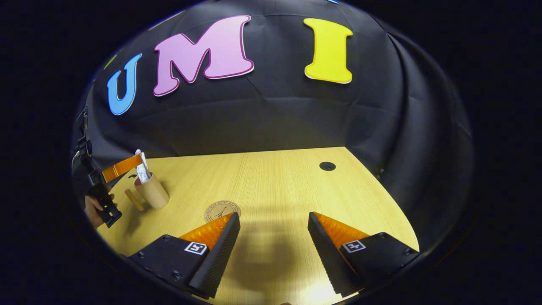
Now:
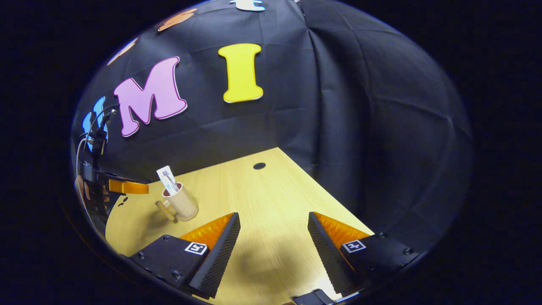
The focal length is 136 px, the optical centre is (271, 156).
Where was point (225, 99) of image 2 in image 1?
[306, 72]
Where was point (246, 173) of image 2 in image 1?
[311, 172]
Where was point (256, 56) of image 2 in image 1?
[347, 39]
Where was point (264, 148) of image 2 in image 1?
[330, 145]
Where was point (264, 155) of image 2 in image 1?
[331, 154]
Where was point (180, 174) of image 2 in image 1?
[218, 154]
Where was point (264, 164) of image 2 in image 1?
[333, 165]
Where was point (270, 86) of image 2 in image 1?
[360, 75]
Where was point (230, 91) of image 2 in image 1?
[314, 66]
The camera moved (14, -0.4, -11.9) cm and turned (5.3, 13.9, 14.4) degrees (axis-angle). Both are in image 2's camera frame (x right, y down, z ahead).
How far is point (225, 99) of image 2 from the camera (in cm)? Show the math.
Match in image 1: (306, 72)
Lens distortion: too large to triangulate
Depth ≈ 50.0 cm
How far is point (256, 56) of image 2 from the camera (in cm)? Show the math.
Match in image 1: (347, 39)
Lens distortion: too large to triangulate
Depth ≈ 43.3 cm
